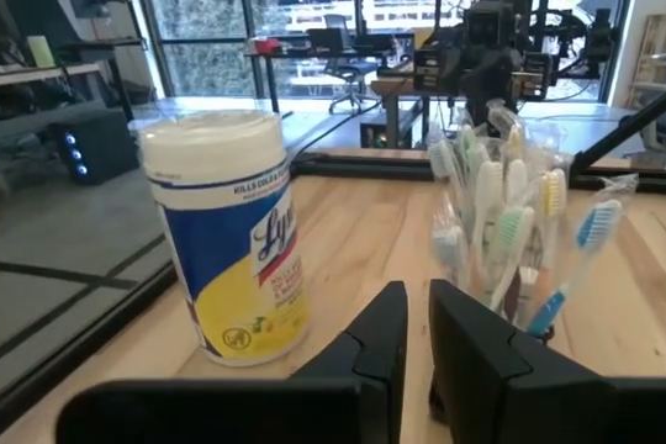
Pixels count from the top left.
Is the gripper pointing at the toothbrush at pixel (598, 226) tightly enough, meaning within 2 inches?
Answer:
No.
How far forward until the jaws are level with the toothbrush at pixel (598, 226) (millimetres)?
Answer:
That'd be 100 millimetres.
